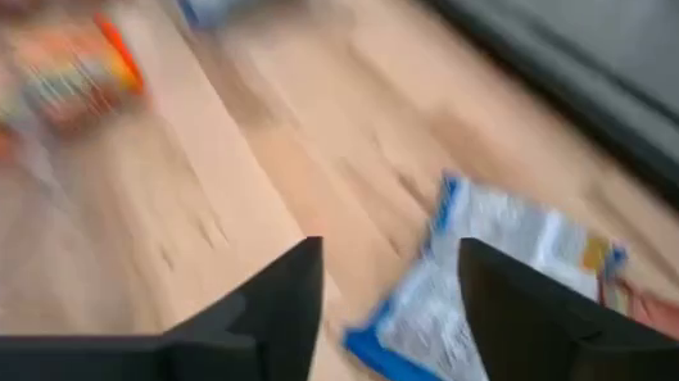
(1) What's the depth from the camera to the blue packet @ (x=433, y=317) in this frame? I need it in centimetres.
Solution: ~19.5 centimetres
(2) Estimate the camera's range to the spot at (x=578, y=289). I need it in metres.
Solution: ~0.189 metres
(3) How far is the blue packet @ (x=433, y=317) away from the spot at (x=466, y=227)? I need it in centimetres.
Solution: ~5.5 centimetres
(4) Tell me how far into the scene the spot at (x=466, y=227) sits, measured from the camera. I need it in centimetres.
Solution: ~22.4 centimetres
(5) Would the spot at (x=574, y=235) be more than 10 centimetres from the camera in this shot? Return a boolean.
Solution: true
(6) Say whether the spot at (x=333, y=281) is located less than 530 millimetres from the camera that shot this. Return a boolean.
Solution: true
